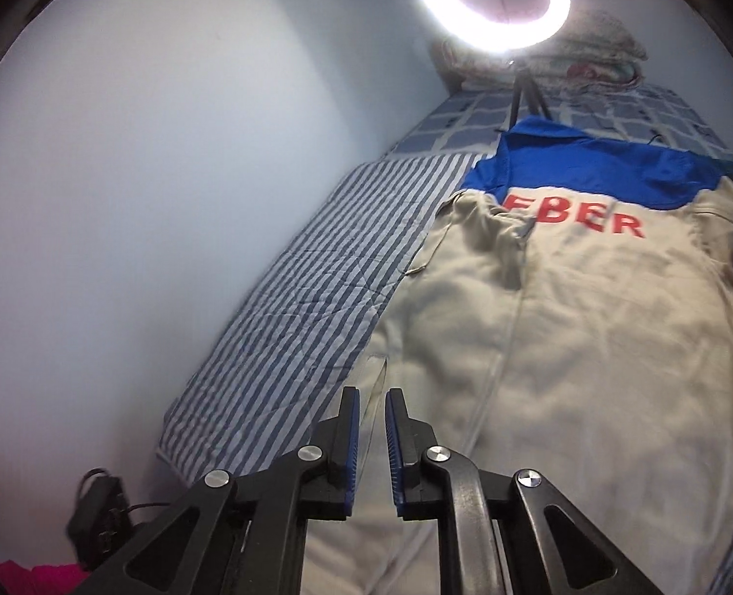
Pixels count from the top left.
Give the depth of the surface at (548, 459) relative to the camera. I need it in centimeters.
17.3 centimeters
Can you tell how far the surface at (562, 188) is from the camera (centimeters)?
34.6 centimeters
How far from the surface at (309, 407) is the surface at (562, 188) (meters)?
0.442 meters
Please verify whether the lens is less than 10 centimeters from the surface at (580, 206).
no
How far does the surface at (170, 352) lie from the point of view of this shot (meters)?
0.424 meters
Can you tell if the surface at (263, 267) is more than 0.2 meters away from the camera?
yes
